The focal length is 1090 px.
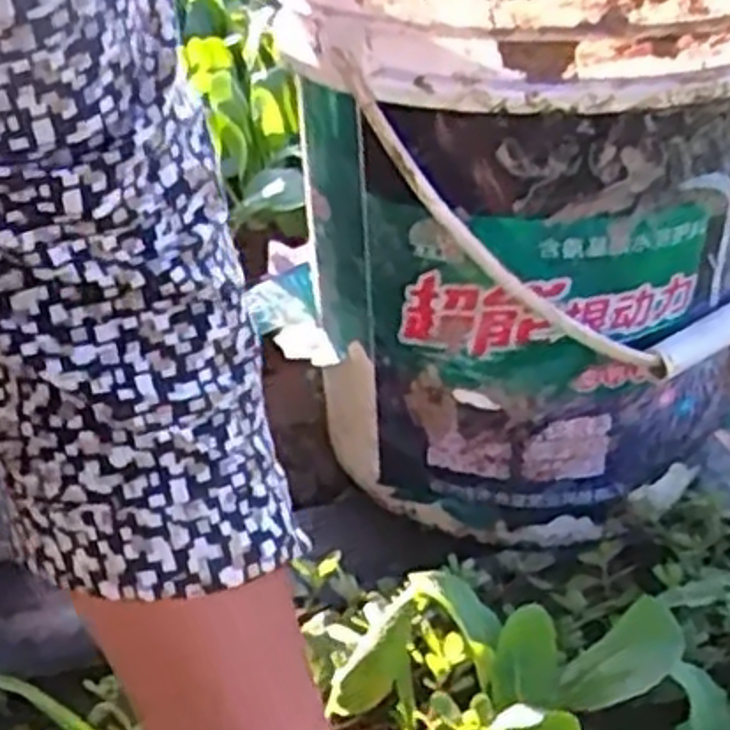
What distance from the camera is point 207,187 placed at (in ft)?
1.152

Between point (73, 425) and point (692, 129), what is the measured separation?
0.353m

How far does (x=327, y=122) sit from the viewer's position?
62.3cm

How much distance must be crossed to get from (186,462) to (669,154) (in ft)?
1.061

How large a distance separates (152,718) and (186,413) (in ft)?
0.354

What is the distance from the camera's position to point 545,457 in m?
0.637

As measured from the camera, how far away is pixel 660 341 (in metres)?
0.603

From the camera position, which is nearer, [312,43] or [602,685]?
[602,685]

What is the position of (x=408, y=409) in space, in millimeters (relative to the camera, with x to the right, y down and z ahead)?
(26, 27, 654)

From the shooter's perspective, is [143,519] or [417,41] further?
[417,41]

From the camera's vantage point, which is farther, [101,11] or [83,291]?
[83,291]

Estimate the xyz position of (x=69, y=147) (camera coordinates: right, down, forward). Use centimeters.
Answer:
(-8.5, -6.3, 31.5)

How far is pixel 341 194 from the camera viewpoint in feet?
2.014

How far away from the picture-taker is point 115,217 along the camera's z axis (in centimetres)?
32.7

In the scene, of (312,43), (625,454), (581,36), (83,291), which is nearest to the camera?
(83,291)

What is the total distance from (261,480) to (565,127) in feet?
0.859

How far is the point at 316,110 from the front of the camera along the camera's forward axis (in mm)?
628

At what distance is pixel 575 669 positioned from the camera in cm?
52.0

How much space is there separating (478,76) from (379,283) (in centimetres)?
13.9

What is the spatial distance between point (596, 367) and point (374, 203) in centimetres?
15.5

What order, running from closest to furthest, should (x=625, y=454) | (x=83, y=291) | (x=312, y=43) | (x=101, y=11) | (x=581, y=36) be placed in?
(x=101, y=11) → (x=83, y=291) → (x=581, y=36) → (x=312, y=43) → (x=625, y=454)

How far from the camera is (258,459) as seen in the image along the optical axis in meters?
0.365

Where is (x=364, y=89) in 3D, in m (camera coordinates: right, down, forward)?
(-0.001, -0.135, 0.538)
